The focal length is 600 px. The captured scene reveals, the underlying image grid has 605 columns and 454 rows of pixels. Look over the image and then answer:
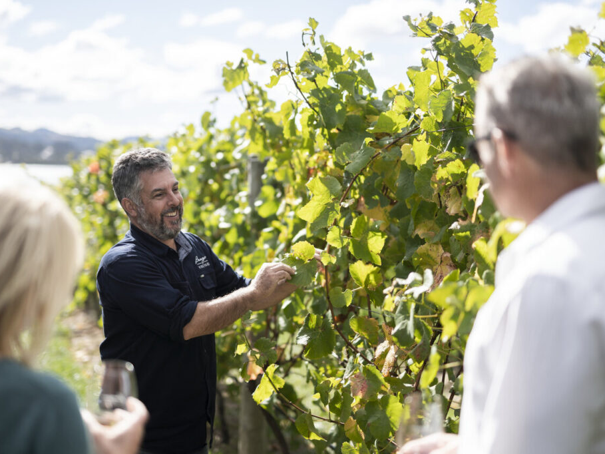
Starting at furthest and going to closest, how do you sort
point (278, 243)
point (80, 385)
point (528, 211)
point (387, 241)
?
point (80, 385)
point (278, 243)
point (387, 241)
point (528, 211)

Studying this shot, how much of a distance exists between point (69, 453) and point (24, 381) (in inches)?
6.0

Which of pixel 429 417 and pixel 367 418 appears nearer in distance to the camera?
pixel 429 417

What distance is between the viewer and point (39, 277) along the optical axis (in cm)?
114

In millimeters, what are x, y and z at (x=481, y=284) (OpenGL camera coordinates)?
(424, -136, -1430)

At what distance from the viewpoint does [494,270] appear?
1.44m

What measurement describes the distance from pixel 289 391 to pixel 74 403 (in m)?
1.64

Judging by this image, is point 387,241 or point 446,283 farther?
point 387,241

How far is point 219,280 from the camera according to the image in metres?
2.83

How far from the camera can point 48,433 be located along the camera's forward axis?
107 cm

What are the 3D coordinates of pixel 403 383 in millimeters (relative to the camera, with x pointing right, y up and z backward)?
(321, -498, -1913)

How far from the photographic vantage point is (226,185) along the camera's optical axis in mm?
4303

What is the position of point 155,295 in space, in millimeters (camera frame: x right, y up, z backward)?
(-560, -262, -2283)

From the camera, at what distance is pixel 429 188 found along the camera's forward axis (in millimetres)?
1965

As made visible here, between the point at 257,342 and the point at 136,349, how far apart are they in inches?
19.3

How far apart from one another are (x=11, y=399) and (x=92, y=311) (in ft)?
28.5

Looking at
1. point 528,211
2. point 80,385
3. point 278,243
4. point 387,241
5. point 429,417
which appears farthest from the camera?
point 80,385

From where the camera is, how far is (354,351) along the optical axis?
87.7 inches

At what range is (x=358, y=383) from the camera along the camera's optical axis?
76.9 inches

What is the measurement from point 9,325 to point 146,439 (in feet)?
4.75

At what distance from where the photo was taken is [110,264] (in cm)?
238

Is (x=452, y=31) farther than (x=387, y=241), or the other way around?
(x=387, y=241)

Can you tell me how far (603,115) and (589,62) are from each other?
0.50 m
